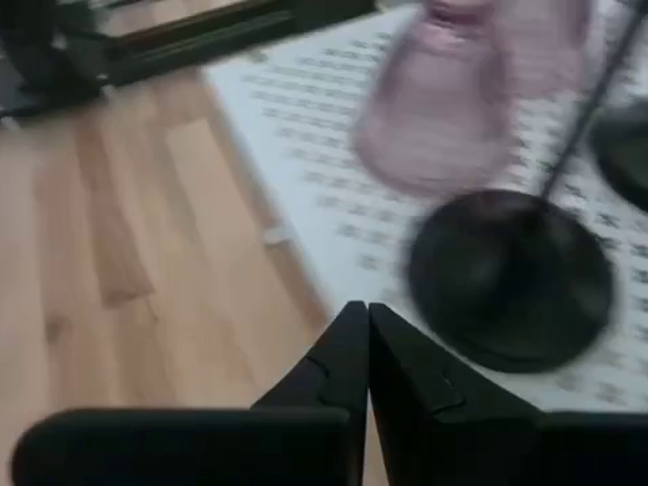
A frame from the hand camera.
Compared with the spot at pixel (378, 245), the spot at pixel (328, 34) is farther from the lens by nine centimetres.
The segment joining the spot at pixel (644, 377) and the spot at pixel (378, 245) has a length of nine centimetres.
The camera is separated from the spot at pixel (644, 377) by thirteen centimetres.
The spot at pixel (407, 192) and the spot at pixel (531, 134) sit about seven centimetres from each other.
The estimated depth of the spot at pixel (628, 282) from the camera is fifteen centimetres.
The camera sees the spot at pixel (434, 282) at a depth of fourteen centimetres.
